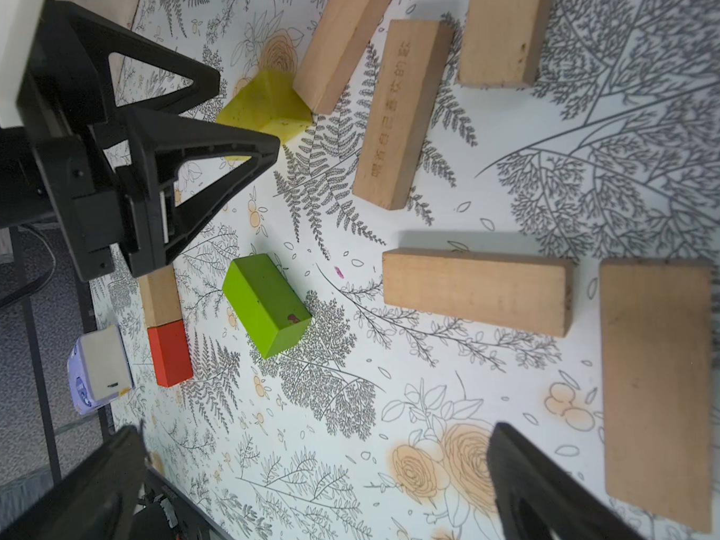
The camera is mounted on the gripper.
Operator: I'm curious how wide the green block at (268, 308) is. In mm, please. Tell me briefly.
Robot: Somewhere near 41mm.
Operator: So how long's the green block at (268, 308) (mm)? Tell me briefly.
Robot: About 67mm, I think.
